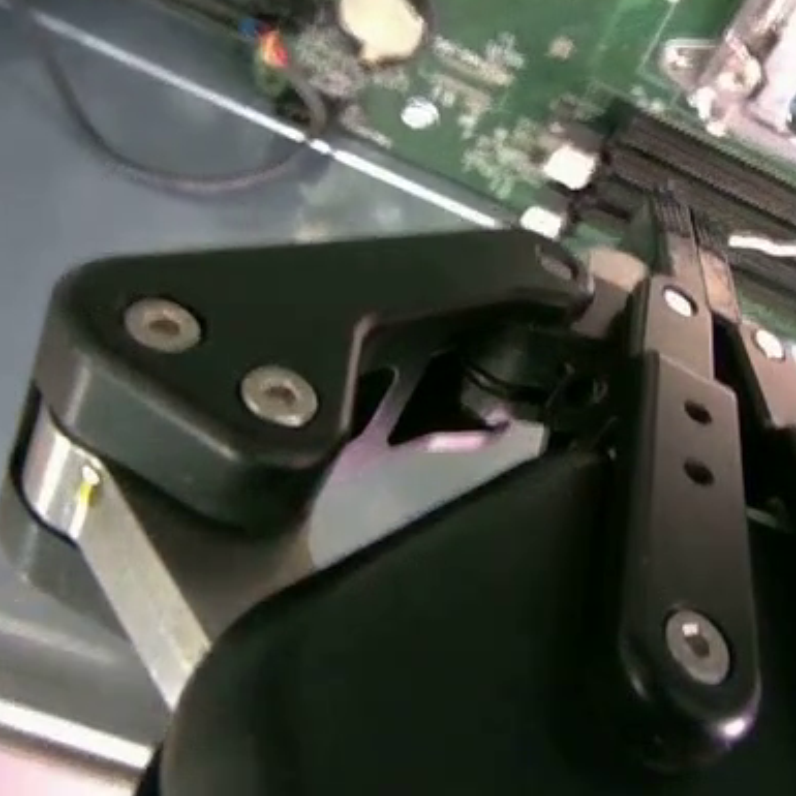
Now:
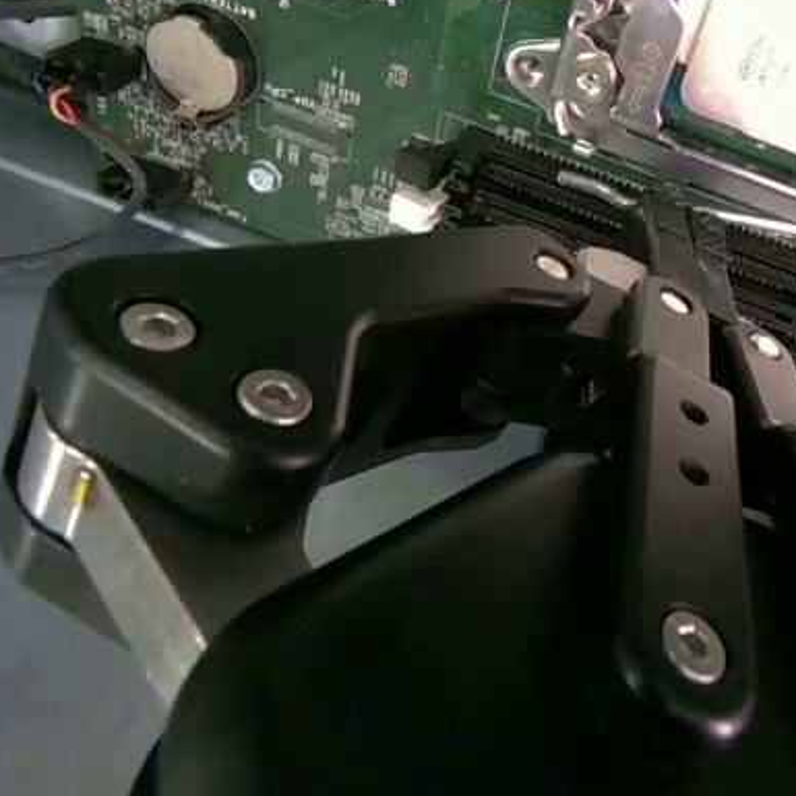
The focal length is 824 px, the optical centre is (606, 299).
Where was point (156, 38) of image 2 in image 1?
out of view
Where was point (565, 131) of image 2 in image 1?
[703, 113]
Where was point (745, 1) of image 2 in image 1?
out of view
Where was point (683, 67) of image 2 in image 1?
out of view
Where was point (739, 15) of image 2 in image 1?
out of view
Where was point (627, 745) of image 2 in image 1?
on the gripper
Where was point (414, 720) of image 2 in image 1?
on the gripper
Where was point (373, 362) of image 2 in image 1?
on the gripper
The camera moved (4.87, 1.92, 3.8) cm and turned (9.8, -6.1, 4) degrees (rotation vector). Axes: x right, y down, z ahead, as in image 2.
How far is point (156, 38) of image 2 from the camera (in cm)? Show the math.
In image 1: out of view, so can't triangulate
Estimated depth ≈ 16.2 cm
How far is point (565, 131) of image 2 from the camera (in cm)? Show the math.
In image 1: (703, 113)
Lens distortion: small
With the camera's turn undone = (703, 113) rotated by (-9.8, 6.1, -4) degrees = (782, 246)
Shift in x = 782 - 565 = 217 px
Pixels from centre = 782 - 606 = 176 px
Depth = (focal length * move right - pixels from centre * move ahead) / shift = (824 * 4.87 - 176 * 3.8) / 217 = (4012.88 - 668.8) / 217 = 3344.08 / 217 = 15.4 cm
